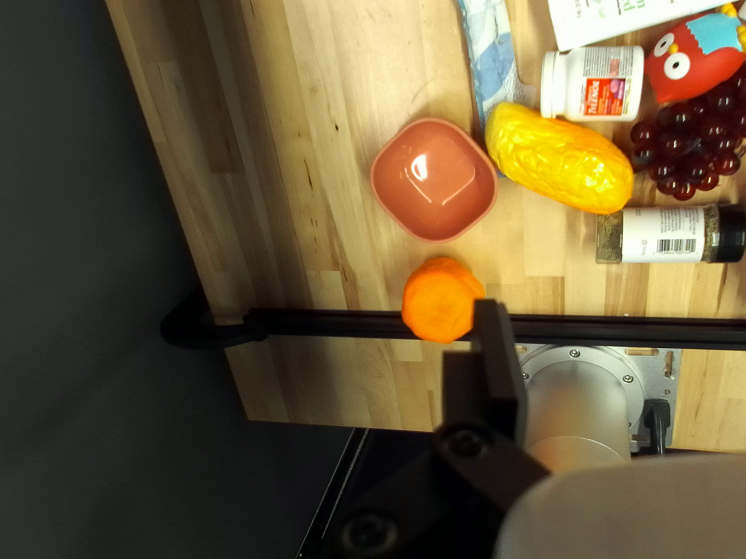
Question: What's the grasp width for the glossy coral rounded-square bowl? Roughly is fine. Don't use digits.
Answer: ten centimetres

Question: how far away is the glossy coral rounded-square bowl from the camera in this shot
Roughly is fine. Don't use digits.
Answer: fifty-one centimetres

